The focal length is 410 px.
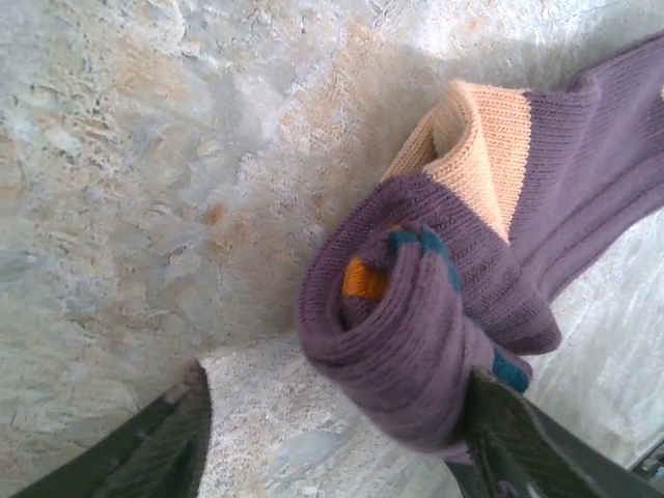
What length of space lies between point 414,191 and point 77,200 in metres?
0.068

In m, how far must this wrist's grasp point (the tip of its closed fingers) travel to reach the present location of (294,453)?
0.038

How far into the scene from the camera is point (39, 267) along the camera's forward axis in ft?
0.240

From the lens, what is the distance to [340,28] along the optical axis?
9.3 centimetres

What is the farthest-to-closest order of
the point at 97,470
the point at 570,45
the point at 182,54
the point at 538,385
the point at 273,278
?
the point at 538,385 > the point at 570,45 > the point at 273,278 > the point at 182,54 > the point at 97,470

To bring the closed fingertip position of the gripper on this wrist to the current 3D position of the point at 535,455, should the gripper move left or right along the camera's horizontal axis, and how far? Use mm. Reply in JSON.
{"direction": "right", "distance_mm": 31}

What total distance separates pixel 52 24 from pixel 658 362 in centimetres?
38.1

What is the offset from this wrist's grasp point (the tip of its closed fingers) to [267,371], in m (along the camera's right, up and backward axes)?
(-0.018, 0.001, -0.011)

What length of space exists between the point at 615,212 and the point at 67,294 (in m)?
0.184

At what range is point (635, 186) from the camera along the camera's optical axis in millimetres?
160

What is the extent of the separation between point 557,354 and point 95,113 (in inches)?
8.36

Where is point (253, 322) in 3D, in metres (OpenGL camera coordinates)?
(-0.019, -0.018, -0.100)

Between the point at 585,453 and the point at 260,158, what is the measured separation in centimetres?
7.9

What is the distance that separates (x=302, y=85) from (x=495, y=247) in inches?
2.45

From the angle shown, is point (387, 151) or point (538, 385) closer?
point (387, 151)

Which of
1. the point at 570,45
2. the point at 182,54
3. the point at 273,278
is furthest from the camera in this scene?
the point at 570,45

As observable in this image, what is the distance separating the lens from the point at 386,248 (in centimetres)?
8.7

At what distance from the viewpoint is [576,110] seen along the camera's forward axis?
4.36 inches

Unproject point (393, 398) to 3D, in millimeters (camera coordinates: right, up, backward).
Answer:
(13, -31, -85)

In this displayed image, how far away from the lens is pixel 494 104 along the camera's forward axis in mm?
99

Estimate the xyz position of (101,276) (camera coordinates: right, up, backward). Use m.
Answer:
(-0.045, -0.005, -0.079)

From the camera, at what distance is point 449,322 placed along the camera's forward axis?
8.5cm

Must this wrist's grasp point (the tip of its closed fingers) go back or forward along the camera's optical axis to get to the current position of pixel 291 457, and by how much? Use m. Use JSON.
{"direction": "forward", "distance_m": 0.023}

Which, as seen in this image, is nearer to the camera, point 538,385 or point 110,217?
point 110,217

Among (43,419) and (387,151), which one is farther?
(387,151)

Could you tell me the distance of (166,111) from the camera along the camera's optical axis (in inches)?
3.07

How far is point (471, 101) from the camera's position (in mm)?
95
